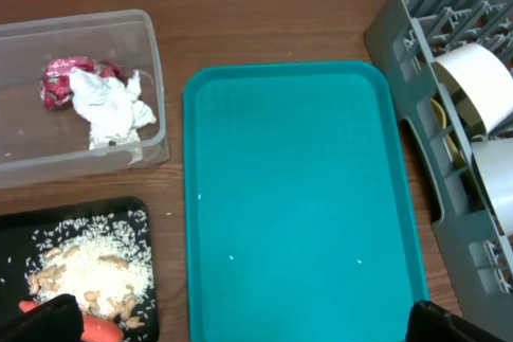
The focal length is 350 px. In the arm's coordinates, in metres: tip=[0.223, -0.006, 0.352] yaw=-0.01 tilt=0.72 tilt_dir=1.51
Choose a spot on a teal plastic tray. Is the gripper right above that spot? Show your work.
Teal plastic tray: pixel (306, 274)
Going straight down, the gripper lands at: (230, 289)
Offset right in the image ≈ 0.098 m
Offset up in the image ≈ 0.019 m
Image right, in the arm's axes = (cos(yaw), sin(yaw)) = (cos(-0.01), sin(-0.01)) = (1.000, -0.010)
Image up, in the arm's axes = (-sin(yaw), cos(yaw)) = (0.010, 1.000)
Move = offset right * image right + offset up * image up = 0.098 * (1.000, -0.010) + 0.019 * (0.010, 1.000) = (0.098, 0.018) m
New position = tip + move = (0.223, -0.006) + (0.098, 0.018) = (0.321, 0.012) m
Distance to move = sqrt(0.098^2 + 0.018^2) = 0.100 m
Lined up (within 0.02 m)? 0.100 >= 0.02, so no
